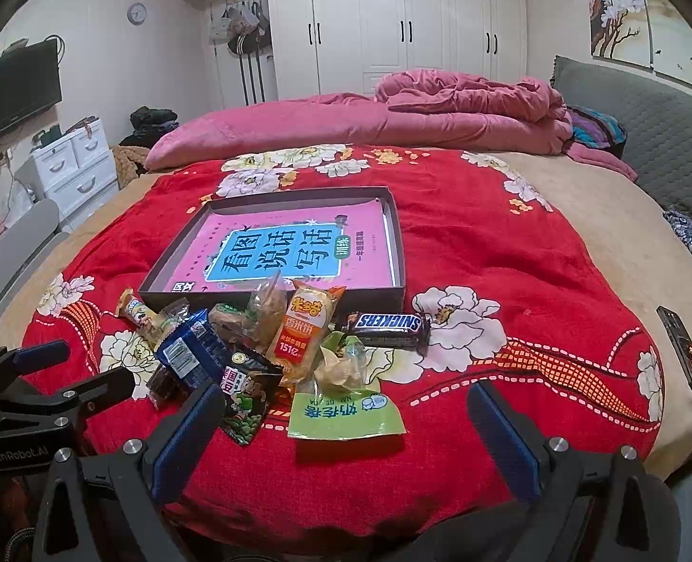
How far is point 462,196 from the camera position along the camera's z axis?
43.9 centimetres

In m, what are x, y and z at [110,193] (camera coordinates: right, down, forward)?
(-1.375, -0.541, 1.244)

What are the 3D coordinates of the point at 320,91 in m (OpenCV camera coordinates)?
(-0.232, -1.769, 2.293)

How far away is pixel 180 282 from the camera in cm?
33.6

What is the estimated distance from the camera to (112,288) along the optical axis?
33.8 cm

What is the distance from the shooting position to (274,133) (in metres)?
0.71

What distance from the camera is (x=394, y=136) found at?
72.6cm

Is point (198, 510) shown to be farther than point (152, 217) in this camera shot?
No

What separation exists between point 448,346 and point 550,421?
0.372 ft

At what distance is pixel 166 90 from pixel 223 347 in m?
2.97

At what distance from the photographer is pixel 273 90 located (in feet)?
9.04

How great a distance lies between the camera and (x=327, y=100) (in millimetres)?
914

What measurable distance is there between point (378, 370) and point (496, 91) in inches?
40.05

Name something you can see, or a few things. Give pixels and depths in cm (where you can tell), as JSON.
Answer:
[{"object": "shallow dark box", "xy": [276, 198], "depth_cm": 45.0}, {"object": "phone", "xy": [686, 346]}, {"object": "grey headboard", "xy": [659, 118]}, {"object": "blue packet", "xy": [191, 351], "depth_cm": 21.1}, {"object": "pink duvet", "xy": [398, 118], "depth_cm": 71.1}, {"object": "black pea packet", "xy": [246, 401], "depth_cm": 19.4}]

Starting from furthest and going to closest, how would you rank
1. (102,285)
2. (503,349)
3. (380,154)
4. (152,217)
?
(380,154) > (152,217) > (102,285) > (503,349)

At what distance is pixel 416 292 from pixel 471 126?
0.70m

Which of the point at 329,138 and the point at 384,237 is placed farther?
the point at 329,138

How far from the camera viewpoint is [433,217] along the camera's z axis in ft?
1.30
